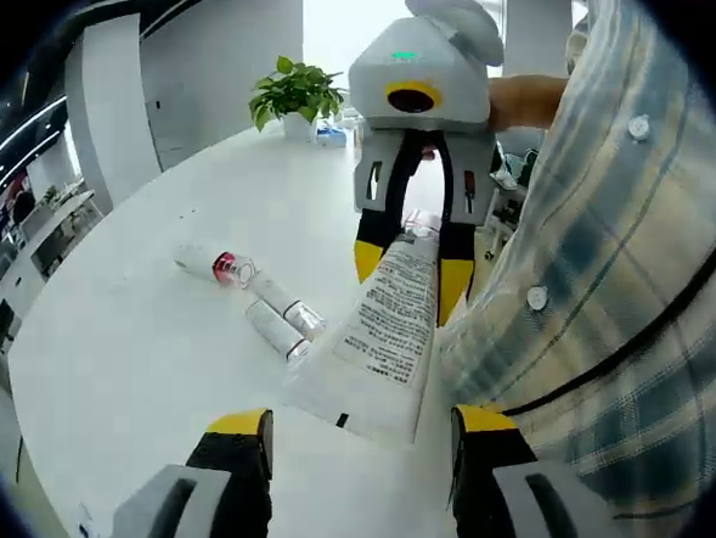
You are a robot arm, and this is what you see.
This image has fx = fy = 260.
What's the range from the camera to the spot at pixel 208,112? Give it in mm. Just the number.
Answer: 2159
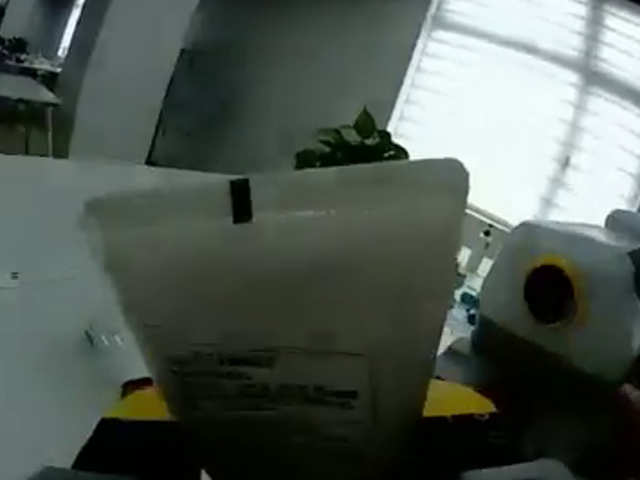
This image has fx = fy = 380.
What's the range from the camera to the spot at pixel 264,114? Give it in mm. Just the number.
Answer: 2946
